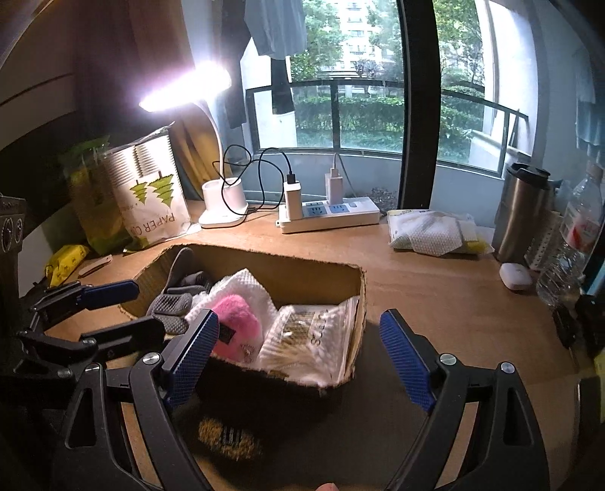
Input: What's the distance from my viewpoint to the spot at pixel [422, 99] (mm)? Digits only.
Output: 351
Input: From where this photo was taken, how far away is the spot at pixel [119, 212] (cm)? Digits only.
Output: 39.6
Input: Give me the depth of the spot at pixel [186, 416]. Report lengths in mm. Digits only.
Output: 166
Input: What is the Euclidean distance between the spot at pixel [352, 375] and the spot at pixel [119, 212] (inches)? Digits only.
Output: 20.8
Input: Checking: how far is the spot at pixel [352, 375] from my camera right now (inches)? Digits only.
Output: 5.5
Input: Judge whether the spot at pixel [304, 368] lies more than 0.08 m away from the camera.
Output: yes
